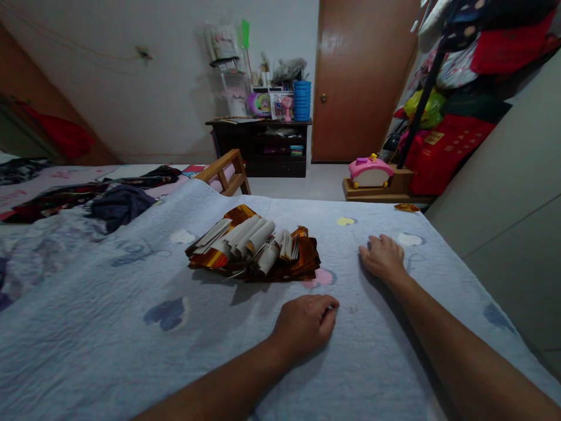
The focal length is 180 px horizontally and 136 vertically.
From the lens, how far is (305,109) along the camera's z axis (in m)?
1.465

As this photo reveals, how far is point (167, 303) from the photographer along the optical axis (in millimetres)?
371

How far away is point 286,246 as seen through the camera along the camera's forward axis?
353 millimetres

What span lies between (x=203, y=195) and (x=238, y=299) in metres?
0.457

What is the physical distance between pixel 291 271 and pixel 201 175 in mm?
619

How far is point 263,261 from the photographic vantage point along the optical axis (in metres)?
0.341

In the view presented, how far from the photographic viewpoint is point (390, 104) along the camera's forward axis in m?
1.804

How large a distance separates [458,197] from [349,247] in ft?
2.790

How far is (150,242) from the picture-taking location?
1.489 feet

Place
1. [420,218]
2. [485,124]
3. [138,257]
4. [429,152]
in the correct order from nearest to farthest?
1. [138,257]
2. [420,218]
3. [485,124]
4. [429,152]

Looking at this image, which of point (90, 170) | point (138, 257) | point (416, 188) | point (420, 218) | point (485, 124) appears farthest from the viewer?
point (90, 170)

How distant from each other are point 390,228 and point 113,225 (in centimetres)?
74.3

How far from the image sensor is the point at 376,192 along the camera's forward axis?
1083 millimetres

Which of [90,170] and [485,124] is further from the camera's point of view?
[90,170]

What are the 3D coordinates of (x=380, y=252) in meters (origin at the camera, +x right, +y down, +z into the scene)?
(0.209, 0.117, 0.365)

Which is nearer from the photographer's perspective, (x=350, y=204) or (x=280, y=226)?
(x=280, y=226)

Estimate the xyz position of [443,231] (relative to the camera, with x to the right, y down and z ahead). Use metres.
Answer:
(0.884, 0.152, 0.906)

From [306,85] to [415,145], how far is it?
1.051 meters

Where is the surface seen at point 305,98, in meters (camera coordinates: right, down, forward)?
(0.198, -1.173, 1.391)

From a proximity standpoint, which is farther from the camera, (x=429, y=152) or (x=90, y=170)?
(x=90, y=170)

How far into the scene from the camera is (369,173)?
101.5 centimetres

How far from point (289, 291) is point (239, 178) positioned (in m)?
0.904

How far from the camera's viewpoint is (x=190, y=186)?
2.088ft
